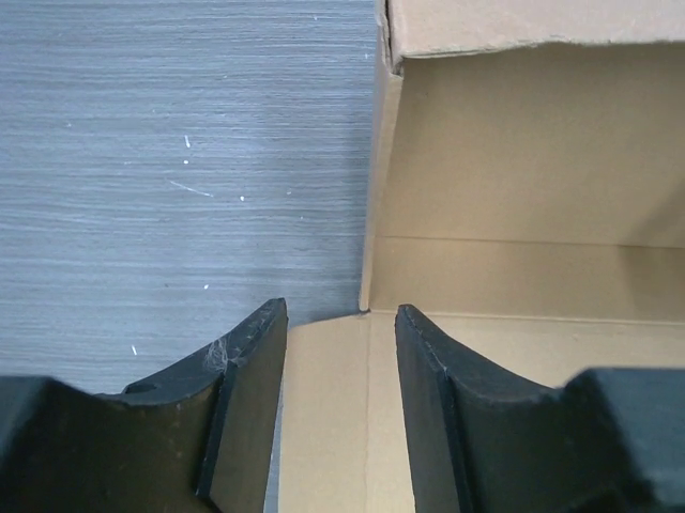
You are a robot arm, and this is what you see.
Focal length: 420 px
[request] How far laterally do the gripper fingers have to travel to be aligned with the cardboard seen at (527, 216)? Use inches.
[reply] right 4.8
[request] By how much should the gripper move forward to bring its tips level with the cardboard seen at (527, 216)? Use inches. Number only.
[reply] 4.5
